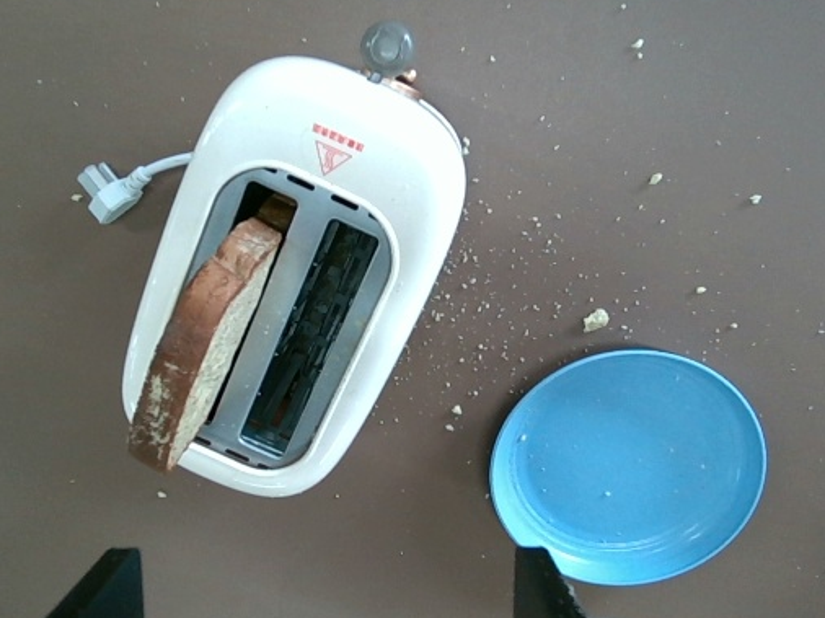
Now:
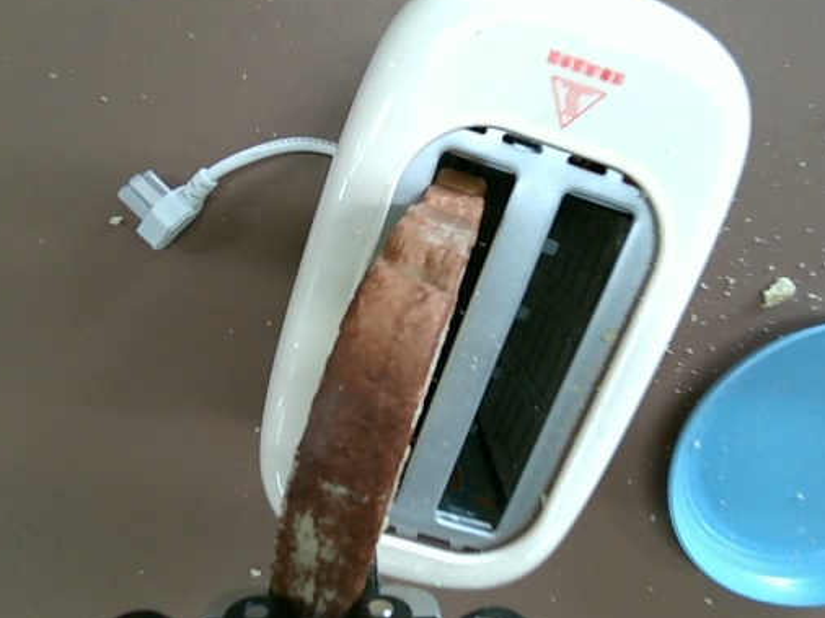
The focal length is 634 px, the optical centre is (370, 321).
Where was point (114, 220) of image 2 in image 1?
[75, 197]
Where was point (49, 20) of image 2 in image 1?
[40, 40]
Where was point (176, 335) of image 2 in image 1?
[115, 293]
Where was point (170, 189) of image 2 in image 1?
[116, 179]
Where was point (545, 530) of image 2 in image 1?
[314, 459]
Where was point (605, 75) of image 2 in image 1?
[351, 144]
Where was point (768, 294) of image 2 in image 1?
[587, 321]
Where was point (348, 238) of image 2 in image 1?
[182, 233]
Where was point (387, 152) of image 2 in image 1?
[208, 178]
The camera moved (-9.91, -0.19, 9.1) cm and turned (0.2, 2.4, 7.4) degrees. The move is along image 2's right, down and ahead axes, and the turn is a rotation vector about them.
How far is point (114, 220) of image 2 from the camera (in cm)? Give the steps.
Same point in image 1: (75, 197)
Lens distortion: small
Without the rotation = (75, 197) rotated by (-0.2, -2.4, -7.4) degrees = (28, 238)
Disparity in x = 28 - 114 = -86 px
Pixels from centre = 28 - 370 = -342 px
Depth = (focal length * move right - pixels from centre * move ahead) / disparity = (634 * (-9.91) - (-342) * 9.1) / (-86) = (-6282.94 - (-3112.2)) / (-86) = -3170.74 / (-86) = 36.9 cm
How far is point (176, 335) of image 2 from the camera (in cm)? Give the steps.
Same point in image 1: (115, 293)
Lens distortion: small
Without the rotation = (115, 293) rotated by (-0.2, -2.4, -7.4) degrees = (82, 330)
Disparity in x = 82 - 176 = -94 px
Pixels from centre = 82 - 370 = -288 px
Depth = (focal length * move right - pixels from centre * move ahead) / disparity = (634 * (-9.91) - (-288) * 9.1) / (-94) = (-6282.94 - (-2620.8)) / (-94) = -3662.14 / (-94) = 39.0 cm
